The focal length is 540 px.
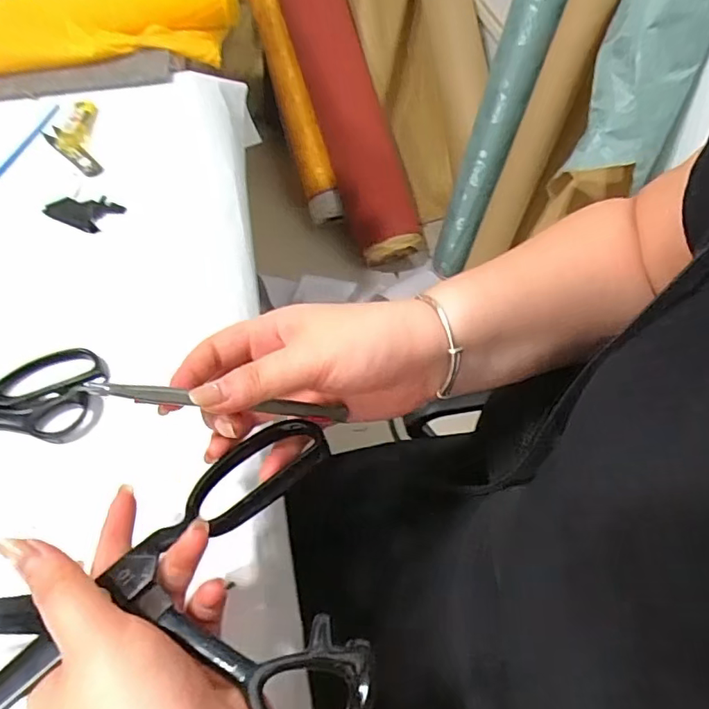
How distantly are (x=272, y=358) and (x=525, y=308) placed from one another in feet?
0.523

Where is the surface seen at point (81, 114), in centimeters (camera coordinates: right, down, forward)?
(-28.6, -25.1, 56.5)

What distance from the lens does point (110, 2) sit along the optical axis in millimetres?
659

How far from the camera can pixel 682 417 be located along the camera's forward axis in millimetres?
219

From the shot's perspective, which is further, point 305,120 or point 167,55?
point 305,120

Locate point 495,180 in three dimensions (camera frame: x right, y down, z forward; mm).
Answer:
(300, -369, 1143)

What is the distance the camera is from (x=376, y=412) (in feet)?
1.067

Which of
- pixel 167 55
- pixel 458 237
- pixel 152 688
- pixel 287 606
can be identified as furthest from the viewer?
pixel 458 237

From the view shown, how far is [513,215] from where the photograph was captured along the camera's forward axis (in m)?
1.162

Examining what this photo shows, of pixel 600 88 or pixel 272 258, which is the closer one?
pixel 600 88

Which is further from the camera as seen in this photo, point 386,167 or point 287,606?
point 386,167

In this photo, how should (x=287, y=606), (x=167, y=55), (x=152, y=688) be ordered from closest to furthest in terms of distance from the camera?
1. (x=152, y=688)
2. (x=287, y=606)
3. (x=167, y=55)

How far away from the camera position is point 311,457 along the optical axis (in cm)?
30.2

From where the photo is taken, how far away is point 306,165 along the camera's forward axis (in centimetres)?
147.3

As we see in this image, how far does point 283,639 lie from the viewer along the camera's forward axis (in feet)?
1.095

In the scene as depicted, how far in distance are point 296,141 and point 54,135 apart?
0.956 metres

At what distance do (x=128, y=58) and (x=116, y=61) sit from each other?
0.045ft

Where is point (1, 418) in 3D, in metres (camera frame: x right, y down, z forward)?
(-0.247, 0.045, 0.376)

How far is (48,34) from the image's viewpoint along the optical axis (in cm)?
60.9

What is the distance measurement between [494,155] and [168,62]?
69.9cm

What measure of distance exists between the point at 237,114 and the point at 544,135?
0.629 meters

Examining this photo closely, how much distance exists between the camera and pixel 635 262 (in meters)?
0.343

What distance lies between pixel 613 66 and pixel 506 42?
22.1 cm
